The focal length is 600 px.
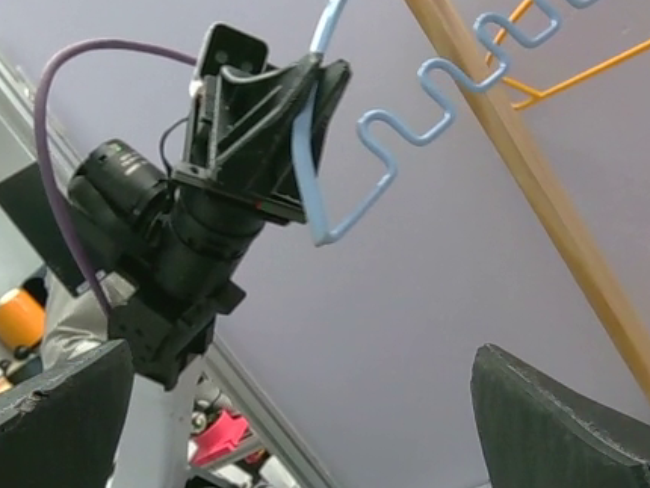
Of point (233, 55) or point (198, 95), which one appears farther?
point (233, 55)

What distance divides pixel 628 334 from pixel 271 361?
0.451 m

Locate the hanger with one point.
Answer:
[304,150]

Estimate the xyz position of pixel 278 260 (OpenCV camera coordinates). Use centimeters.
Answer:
(-5.8, 2.2, 74.9)

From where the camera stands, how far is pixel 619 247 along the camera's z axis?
2.086 feet

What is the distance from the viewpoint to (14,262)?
329.9cm

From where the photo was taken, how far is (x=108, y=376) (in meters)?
0.132

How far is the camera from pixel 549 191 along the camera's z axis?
0.457 metres

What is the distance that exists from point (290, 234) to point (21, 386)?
627mm

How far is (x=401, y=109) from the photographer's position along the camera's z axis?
2.139 feet

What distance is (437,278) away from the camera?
704mm

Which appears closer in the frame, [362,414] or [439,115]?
[439,115]

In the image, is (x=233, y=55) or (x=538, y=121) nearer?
(x=233, y=55)

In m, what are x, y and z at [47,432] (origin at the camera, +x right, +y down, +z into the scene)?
(-0.049, 0.033, 0.102)

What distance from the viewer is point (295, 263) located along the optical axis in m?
0.745

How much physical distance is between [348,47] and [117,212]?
0.353 meters

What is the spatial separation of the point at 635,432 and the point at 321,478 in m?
0.799

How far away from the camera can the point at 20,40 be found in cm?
74.5
